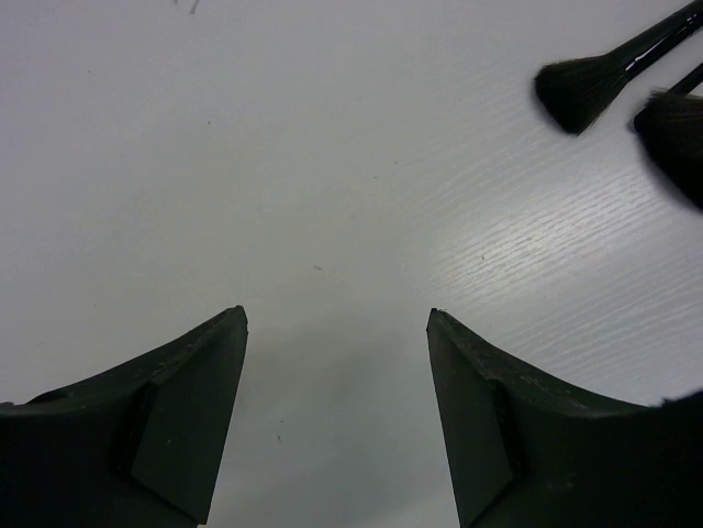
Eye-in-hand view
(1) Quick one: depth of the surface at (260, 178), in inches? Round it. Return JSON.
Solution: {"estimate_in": 10}
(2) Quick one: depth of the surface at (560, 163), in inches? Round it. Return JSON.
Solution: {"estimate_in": 9}
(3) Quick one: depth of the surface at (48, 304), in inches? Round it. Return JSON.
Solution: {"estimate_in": 10}
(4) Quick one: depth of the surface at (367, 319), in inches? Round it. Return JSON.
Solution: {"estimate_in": 9}
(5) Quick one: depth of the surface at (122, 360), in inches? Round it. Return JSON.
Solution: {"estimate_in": 10}
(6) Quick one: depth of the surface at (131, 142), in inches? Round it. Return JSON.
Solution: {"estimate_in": 10}
